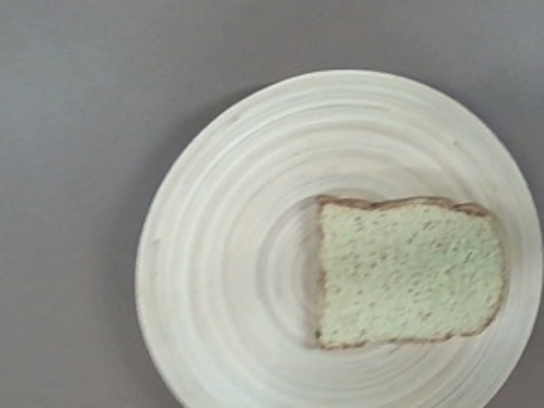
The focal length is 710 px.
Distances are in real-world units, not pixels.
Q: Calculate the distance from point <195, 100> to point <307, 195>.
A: 0.106 m
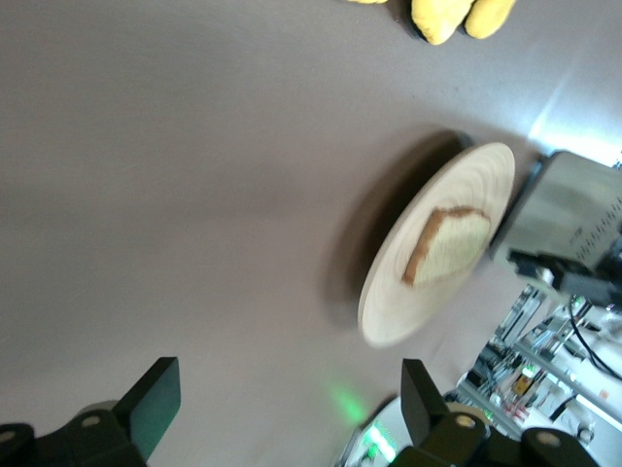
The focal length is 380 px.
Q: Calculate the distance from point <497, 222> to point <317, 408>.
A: 0.407 m
